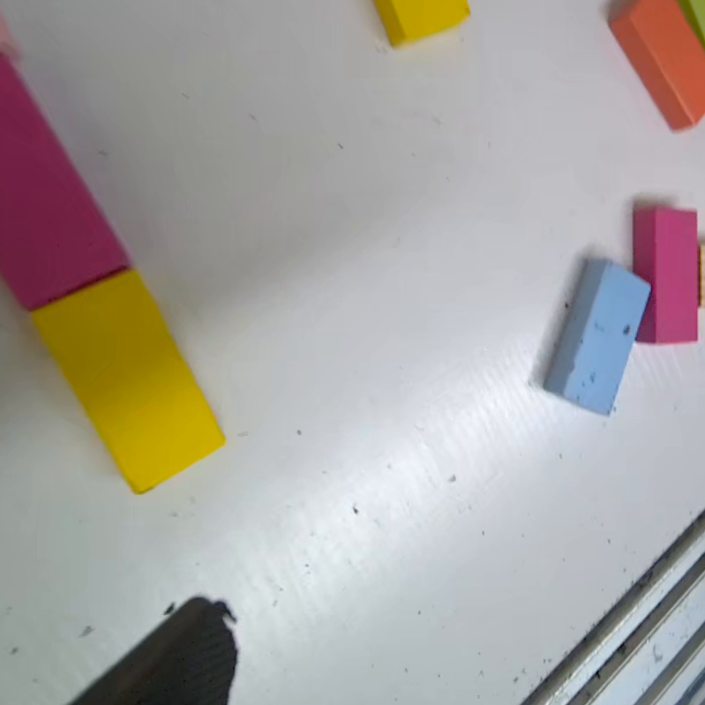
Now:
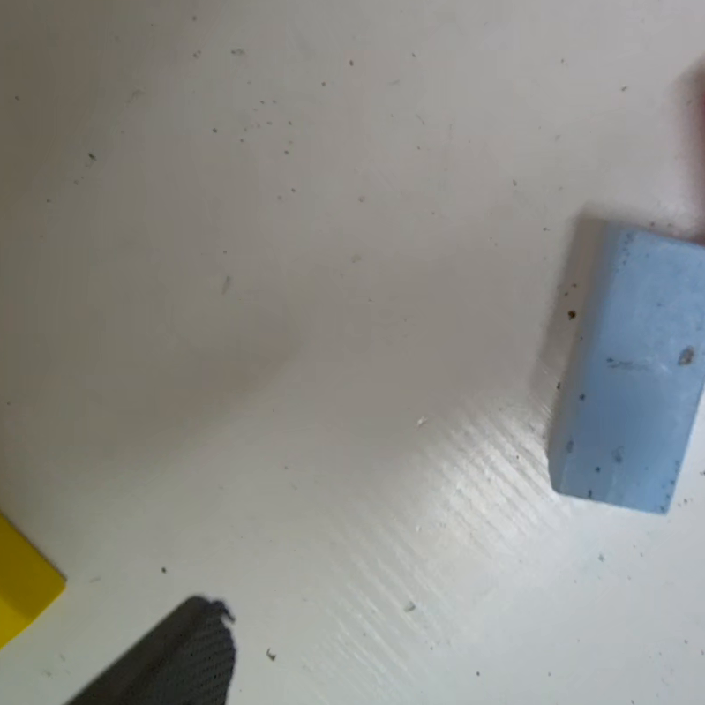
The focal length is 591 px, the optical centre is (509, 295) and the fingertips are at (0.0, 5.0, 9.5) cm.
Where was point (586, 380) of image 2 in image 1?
[583, 333]
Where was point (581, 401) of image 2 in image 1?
[580, 345]
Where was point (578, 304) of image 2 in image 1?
[569, 300]
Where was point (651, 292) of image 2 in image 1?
[615, 294]
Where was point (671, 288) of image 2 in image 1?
[624, 293]
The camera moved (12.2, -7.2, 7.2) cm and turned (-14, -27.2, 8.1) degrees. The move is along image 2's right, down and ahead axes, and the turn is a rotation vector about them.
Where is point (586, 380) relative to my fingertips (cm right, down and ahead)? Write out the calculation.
Match in image 1: (583, 333)
Lens distortion: small
Corrected for the turn = (583, 333) rotated by (14, 27.2, -8.1) degrees = (912, 141)
Disparity in x = 912 - 586 = 326 px
Pixels from centre = 912 - 509 = 403 px
Depth = (focal length * move right - pixels from centre * move ahead) / disparity = (591 * 12.2 - 403 * 7.2) / 326 = (7210.2 - 2901.6) / 326 = 4308.6 / 326 = 13.2 cm
Right of the camera = (x - centre x) * depth / focal length = (586 - 509) * 13.2 / 591 = 1.7 cm
Down from the camera = (y - centre y) * depth / focal length = (380 - 295) * 13.2 / 591 = 1.9 cm
Offset = (right, down, depth) - fingertips = (1.7, 1.9, 13.2) - (0.0, 5.0, 9.5) = (1.7, -3.1, 3.7) cm
Would closing now pinch that exact spot? no
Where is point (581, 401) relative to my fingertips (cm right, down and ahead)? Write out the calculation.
Match in image 1: (580, 345)
Lens distortion: small
Corrected for the turn = (580, 345) rotated by (14, 27.2, -8.1) degrees = (909, 156)
Disparity in x = 909 - 581 = 328 px
Pixels from centre = 909 - 509 = 400 px
Depth = (focal length * move right - pixels from centre * move ahead) / disparity = (591 * 12.2 - 400 * 7.2) / 328 = (7210.2 - 2880) / 328 = 4330.2 / 328 = 13.2 cm
Right of the camera: about 1.6 cm
Down from the camera: about 2.2 cm
Offset = (right, down, depth) - fingertips = (1.6, 2.2, 13.2) - (0.0, 5.0, 9.5) = (1.6, -2.8, 3.7) cm
Would closing now pinch that exact spot? no
